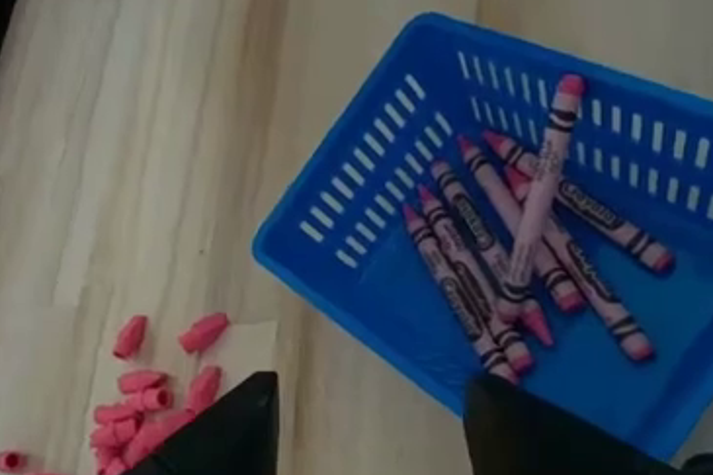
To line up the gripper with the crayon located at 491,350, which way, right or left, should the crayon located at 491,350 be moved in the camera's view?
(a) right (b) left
b
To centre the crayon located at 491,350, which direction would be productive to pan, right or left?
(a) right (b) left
a
